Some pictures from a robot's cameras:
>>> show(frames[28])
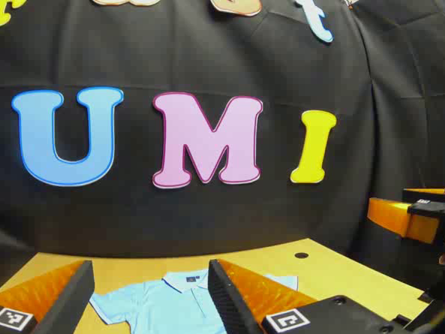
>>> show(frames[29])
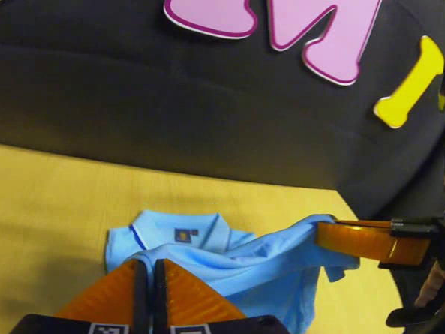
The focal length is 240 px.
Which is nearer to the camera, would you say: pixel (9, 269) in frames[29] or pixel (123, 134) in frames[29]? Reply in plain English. Closer: pixel (9, 269) in frames[29]
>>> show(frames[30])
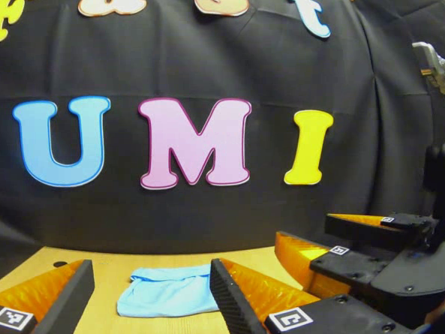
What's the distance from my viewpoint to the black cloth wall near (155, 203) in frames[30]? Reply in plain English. 0.734 m or so.
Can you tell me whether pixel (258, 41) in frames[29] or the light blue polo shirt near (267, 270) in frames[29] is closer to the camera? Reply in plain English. The light blue polo shirt near (267, 270) in frames[29] is the nearer one.
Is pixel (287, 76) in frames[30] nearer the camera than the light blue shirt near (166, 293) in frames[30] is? No.
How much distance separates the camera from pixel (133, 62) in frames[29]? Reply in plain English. Looks like 0.254 m.
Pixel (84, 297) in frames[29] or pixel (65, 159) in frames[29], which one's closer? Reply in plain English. The closer one is pixel (84, 297) in frames[29].
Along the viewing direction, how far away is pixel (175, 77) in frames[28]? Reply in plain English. Pixel (175, 77) in frames[28] sits about 0.642 m away.
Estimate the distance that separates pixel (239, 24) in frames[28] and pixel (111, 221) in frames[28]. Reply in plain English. Roughly 0.843 m.
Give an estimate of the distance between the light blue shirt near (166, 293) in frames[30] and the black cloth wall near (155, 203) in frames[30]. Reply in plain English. ~0.323 m
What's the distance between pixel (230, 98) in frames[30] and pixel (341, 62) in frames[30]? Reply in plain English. approx 0.553 m
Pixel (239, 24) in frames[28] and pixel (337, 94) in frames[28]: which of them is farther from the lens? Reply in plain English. pixel (337, 94) in frames[28]
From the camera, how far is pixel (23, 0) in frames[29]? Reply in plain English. Close to 0.132 m.
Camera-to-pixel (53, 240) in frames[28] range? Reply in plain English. Pixel (53, 240) in frames[28] sits about 0.605 m away.
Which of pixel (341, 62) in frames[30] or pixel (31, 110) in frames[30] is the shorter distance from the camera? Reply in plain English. That would be pixel (31, 110) in frames[30].
